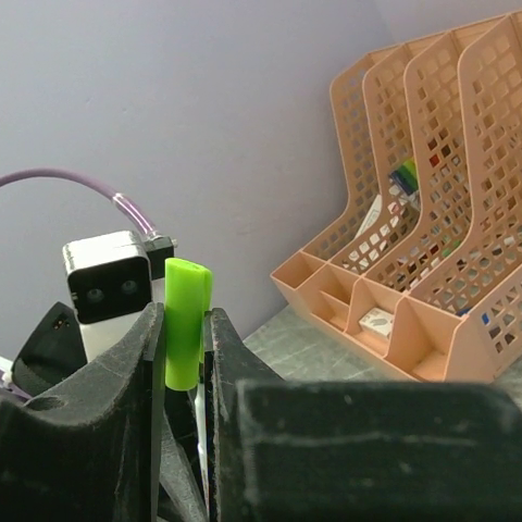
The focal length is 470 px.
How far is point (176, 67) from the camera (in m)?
0.69
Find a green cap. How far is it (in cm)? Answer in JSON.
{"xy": [187, 276], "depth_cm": 13.6}
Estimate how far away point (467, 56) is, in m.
0.48
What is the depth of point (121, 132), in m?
0.69
